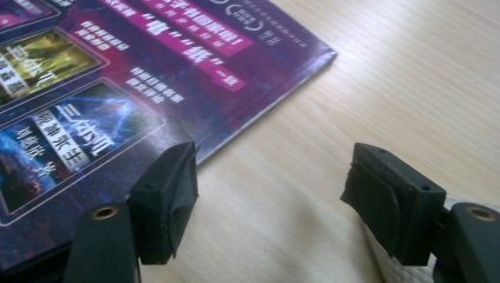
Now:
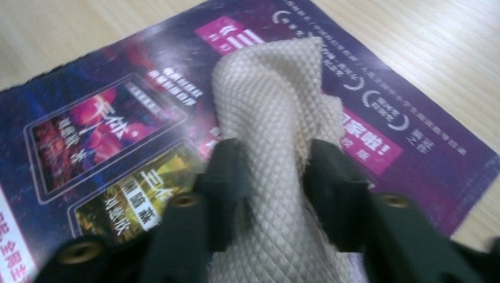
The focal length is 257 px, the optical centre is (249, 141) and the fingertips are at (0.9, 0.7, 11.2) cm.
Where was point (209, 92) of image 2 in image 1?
out of view
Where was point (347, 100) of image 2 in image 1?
[212, 10]
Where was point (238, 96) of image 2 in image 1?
out of view
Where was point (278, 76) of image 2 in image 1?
out of view
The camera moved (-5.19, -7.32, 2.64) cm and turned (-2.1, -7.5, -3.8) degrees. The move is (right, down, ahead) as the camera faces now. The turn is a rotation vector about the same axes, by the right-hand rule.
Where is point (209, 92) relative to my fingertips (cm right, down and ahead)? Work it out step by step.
Match in image 1: out of view, so can't triangulate
Estimated depth ~ 13.6 cm
Right of the camera = (x - centre x) * depth / focal length = (209 - 249) * 13.6 / 257 = -2.1 cm
Down from the camera = (y - centre y) * depth / focal length = (92 - 141) * 13.6 / 257 = -2.6 cm
From the fingertips = (right, down, depth) - fingertips = (-2.1, -2.6, 13.6) - (0.9, 0.7, 11.2) = (-3.0, -3.3, 2.4) cm
Is that point where the fingertips would close? no
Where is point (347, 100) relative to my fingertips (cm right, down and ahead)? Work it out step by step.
Match in image 1: (212, 10)
Lens distortion: small
Corrected for the turn = (212, 10) rotated by (2.1, 7.5, 3.8) degrees = (255, -2)
Disparity in y = -2 - 100 = -102 px
Pixels from centre = -2 - 141 = -143 px
Depth = (focal length * move down - pixels from centre * move ahead) / disparity = (257 * (-7.32) - (-143) * 2.64) / (-102) = (-1881.24 - (-377.52)) / (-102) = -1503.72 / (-102) = 14.7 cm
Right of the camera = (x - centre x) * depth / focal length = (347 - 249) * 14.7 / 257 = 5.6 cm
Down from the camera = (y - centre y) * depth / focal length = (100 - 141) * 14.7 / 257 = -2.3 cm
From the fingertips = (right, down, depth) - fingertips = (5.6, -2.3, 14.7) - (0.9, 0.7, 11.2) = (4.7, -3.0, 3.5) cm
Is that point where the fingertips would close? no
